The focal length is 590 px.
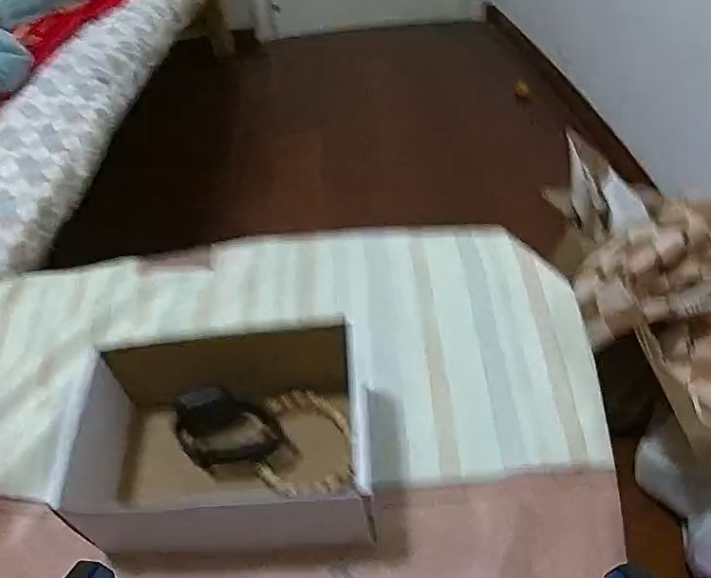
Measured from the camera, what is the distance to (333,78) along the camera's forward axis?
1908 mm

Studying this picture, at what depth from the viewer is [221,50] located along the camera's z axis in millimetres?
2193

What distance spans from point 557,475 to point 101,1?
1.591m

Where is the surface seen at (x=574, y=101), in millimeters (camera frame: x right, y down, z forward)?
(631, -575, 1579)

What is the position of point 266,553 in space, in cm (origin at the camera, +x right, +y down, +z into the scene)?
(-5.4, 15.6, 32.0)

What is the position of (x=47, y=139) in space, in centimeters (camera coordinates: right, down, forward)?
(-45.7, -24.5, 77.9)

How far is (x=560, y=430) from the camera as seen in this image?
36.1cm

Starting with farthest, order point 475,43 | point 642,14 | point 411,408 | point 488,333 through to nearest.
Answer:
1. point 475,43
2. point 642,14
3. point 488,333
4. point 411,408

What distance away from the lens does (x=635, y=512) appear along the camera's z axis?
0.734m

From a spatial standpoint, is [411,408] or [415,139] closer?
[411,408]

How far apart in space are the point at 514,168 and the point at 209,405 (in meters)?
1.213

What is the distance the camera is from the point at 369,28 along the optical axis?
2275mm

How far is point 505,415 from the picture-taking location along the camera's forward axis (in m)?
0.375

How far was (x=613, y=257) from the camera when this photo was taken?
2.469 feet

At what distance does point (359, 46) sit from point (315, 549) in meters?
2.109

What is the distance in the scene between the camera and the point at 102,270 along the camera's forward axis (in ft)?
1.764

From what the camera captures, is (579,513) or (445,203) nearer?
(579,513)

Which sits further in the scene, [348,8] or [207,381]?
[348,8]

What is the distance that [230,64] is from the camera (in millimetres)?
2139

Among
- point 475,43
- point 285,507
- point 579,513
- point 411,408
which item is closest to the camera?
point 285,507

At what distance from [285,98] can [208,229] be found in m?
0.691

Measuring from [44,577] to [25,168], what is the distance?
598mm

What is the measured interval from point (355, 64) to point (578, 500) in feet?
6.286
